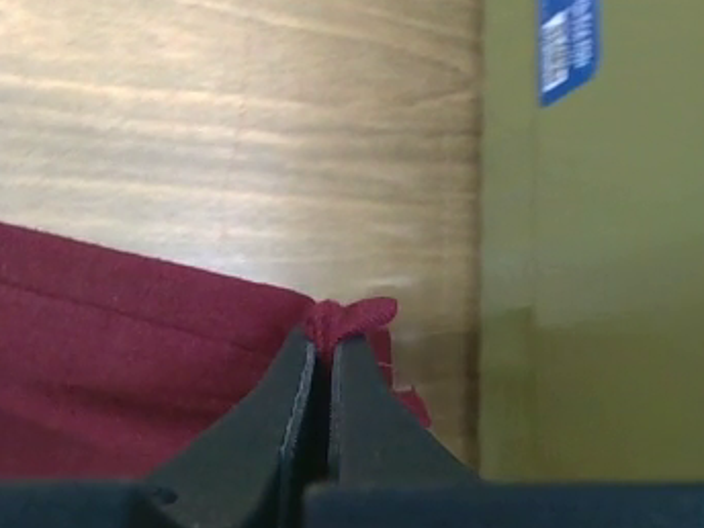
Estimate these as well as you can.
- For this image, determine the depth of pixel x=645, y=393. [cm] Number only.
= 15.4
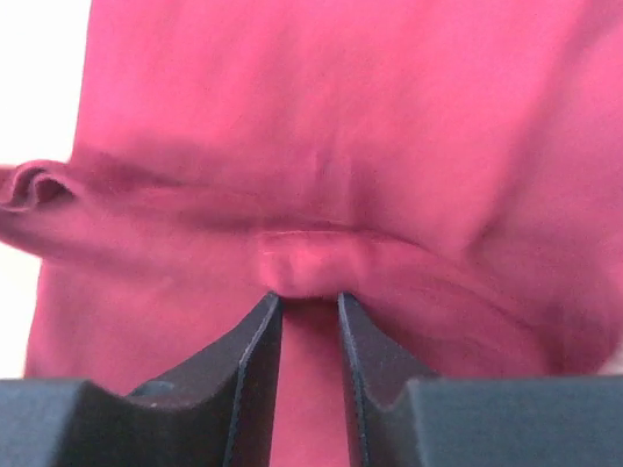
- For this image, determine the depth of pixel x=493, y=60. [cm] Number only.
= 13.6
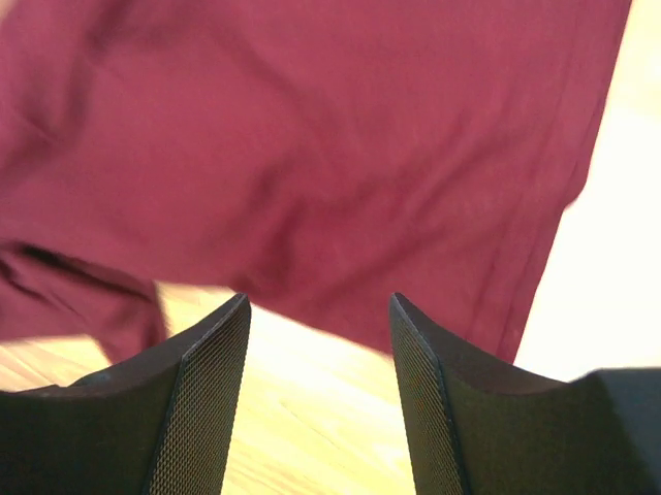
- For this image, determine the depth of pixel x=74, y=102. [cm] Number only.
= 31.8
